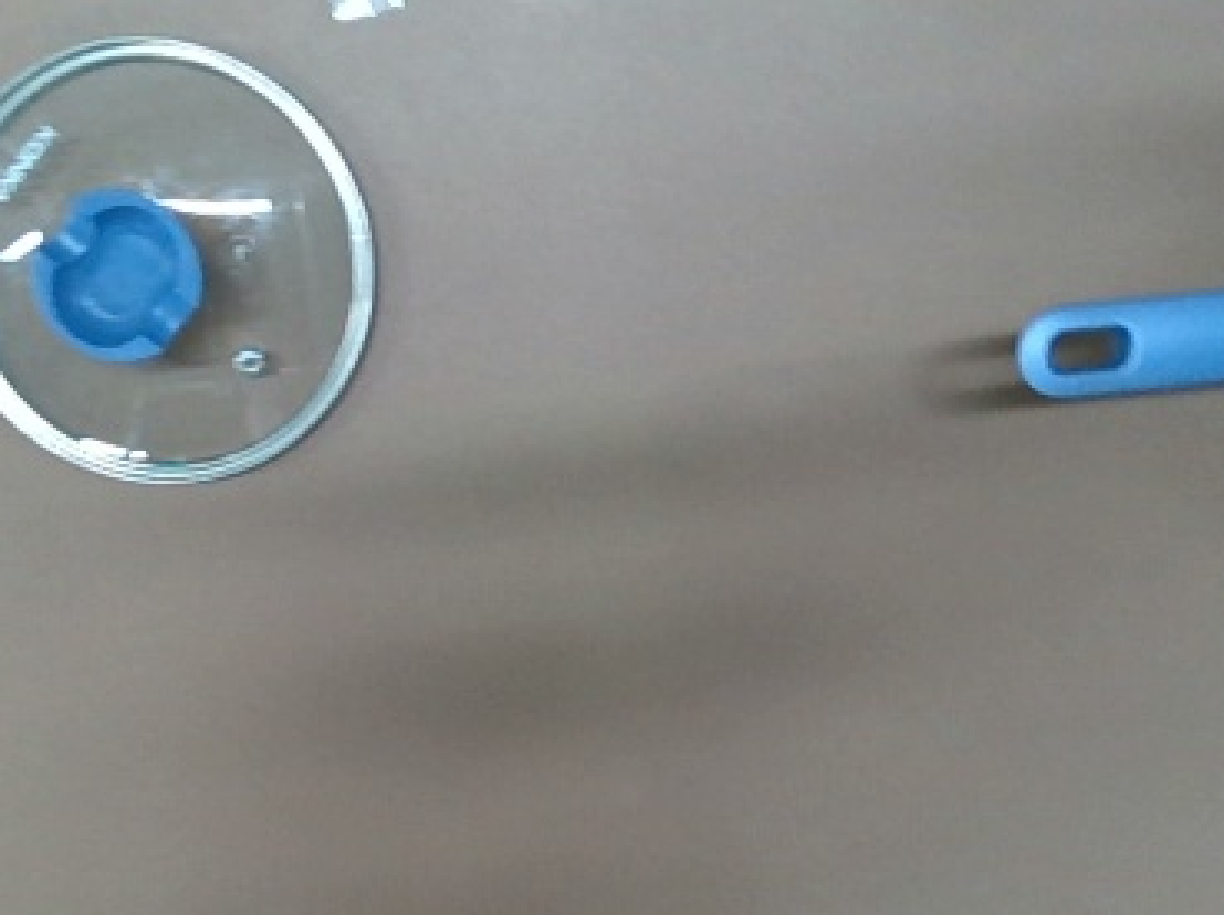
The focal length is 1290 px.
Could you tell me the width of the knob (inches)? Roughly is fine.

2

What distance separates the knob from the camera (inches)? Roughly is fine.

18

